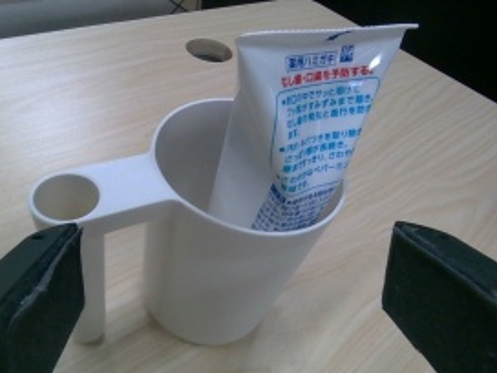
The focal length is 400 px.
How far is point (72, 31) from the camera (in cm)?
38.7
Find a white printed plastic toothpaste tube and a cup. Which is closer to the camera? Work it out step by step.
White printed plastic toothpaste tube: at (313, 72), depth ≈ 11.5 cm
Cup: at (218, 266), depth ≈ 14.4 cm
Comparison: 11.5 < 14.4
Closer to the camera: white printed plastic toothpaste tube
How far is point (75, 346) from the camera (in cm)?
19.1
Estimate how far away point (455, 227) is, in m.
0.29
